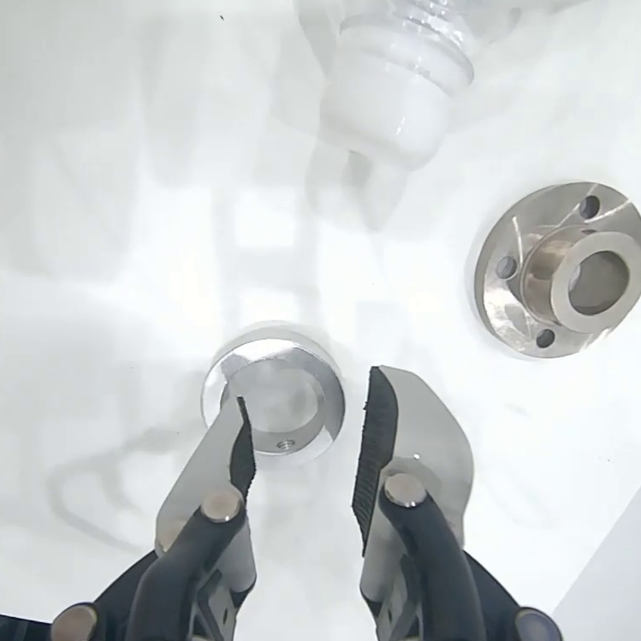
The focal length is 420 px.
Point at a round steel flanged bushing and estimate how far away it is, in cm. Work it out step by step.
Position in the image: (522, 289)
Endpoints: (501, 341), (622, 195)
Apparent size = √((622 - 501)² + (341 - 195)²) = 190 px
Real size ≈ 6.1 cm
Depth = focal length × real size / apparent size = 420 × 6.1 / 190 = 13.5 cm
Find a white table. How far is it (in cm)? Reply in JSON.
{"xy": [1, 186], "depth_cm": 12.7}
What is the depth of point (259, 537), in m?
0.19
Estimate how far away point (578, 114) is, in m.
0.12
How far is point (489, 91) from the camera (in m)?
0.12
